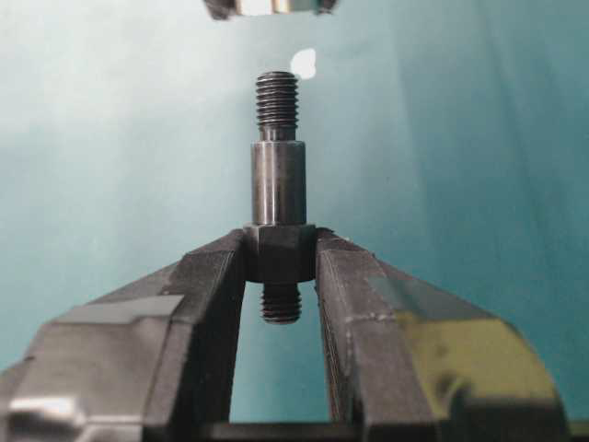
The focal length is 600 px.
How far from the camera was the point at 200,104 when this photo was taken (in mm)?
254

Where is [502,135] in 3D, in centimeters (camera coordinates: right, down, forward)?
(8.1, -3.6, 22.8)

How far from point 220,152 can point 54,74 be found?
0.09 meters

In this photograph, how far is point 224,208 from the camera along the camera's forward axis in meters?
0.23

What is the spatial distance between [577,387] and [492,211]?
0.220 feet

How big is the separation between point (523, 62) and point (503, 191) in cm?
5.4

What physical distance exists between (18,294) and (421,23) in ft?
0.65

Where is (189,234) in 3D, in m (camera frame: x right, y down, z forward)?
(-0.040, 0.002, 0.234)

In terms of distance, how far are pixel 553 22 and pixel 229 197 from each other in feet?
0.48

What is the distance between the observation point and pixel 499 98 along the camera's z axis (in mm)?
233

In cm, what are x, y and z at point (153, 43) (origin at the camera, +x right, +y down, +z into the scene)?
(-6.1, -8.3, 26.7)

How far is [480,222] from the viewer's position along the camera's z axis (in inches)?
8.74

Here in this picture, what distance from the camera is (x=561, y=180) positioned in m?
0.22

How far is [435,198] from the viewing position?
0.23 metres

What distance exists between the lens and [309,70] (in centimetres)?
25.5

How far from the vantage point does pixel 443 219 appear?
8.83 inches

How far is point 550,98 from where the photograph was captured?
22.9 centimetres

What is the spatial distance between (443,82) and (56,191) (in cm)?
16.6
